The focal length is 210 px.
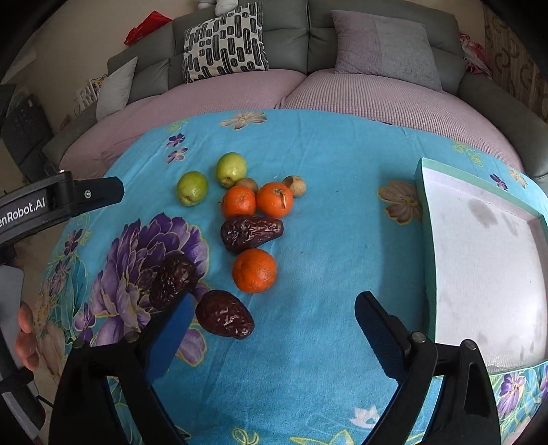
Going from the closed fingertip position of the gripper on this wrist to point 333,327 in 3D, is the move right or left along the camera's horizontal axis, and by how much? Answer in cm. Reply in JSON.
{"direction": "right", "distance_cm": 4.3}

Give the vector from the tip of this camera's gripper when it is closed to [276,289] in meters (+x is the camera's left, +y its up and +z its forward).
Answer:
(-0.002, -0.007, 0.037)

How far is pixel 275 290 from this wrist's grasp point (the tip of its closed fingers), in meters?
0.037

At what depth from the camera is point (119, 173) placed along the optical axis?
0.314 m

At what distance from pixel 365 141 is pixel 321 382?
305mm

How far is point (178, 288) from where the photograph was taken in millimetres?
155

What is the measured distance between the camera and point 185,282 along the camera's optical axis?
0.157m

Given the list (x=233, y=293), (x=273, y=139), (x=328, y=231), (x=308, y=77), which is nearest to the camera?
(x=233, y=293)

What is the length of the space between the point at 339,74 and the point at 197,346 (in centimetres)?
78.6

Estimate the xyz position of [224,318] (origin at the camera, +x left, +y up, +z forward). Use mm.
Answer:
(33, -57, 134)

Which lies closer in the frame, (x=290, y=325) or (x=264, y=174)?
(x=290, y=325)

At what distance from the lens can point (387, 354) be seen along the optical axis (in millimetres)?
67

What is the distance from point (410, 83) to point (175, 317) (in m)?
0.826

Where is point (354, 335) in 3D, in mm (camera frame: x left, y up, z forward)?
(-60, -74, 134)

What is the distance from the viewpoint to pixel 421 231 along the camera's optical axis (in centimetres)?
17.5

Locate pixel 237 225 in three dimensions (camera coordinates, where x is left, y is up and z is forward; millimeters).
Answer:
(30, 9, 176)

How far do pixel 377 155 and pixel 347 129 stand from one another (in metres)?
0.077

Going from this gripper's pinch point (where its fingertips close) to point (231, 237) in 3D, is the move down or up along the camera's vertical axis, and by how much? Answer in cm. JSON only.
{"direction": "up", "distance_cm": 3.5}

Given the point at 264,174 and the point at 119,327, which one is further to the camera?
the point at 264,174

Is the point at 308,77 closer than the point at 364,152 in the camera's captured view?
No

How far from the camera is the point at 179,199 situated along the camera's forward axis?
229 millimetres

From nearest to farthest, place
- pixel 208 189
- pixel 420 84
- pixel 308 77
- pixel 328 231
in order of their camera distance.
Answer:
pixel 328 231
pixel 208 189
pixel 420 84
pixel 308 77

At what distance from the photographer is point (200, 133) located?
34.1 centimetres

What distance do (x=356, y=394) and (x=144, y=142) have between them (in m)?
0.542

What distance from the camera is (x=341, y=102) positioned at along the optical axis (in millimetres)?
382

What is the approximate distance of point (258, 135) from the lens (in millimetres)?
307

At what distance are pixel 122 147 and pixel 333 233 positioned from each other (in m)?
0.798
